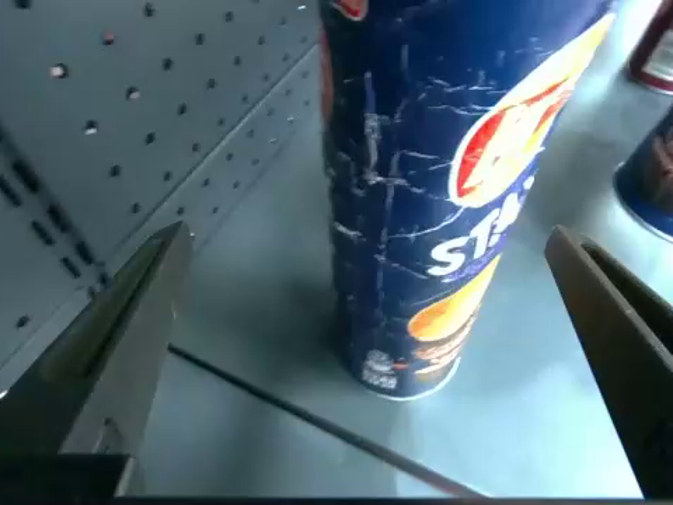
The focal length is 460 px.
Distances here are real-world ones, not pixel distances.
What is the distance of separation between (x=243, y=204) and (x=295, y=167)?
0.161 feet

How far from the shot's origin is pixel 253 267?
0.900ft

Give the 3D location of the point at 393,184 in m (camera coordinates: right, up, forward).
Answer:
(0.015, 0.017, 0.119)

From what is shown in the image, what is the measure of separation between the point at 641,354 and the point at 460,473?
0.470 feet

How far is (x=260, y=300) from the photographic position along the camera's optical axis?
26.0 centimetres

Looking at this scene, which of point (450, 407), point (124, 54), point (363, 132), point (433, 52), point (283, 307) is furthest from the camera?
point (283, 307)

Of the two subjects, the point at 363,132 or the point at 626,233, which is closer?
the point at 363,132

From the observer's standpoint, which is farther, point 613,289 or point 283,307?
point 283,307

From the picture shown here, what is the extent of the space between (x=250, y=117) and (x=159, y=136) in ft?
0.26

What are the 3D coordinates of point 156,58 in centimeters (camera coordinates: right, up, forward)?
(-8.1, 8.8, 20.9)

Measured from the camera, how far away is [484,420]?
219mm

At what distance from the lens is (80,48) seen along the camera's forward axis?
17.4 centimetres

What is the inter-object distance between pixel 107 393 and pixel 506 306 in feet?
0.73

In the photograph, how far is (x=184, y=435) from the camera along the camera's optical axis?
21.7 cm

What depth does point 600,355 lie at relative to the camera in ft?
0.33

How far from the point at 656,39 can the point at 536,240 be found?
230 mm

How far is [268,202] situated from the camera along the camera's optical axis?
0.31m

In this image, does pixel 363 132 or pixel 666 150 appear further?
pixel 666 150

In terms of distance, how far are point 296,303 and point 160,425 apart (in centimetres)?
9.2

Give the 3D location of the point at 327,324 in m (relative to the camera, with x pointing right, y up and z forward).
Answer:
(-0.005, -0.040, 0.252)

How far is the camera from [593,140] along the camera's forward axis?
13.25 inches

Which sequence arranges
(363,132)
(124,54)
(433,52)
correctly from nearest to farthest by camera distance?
(433,52) < (363,132) < (124,54)

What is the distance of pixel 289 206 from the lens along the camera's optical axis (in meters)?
0.30
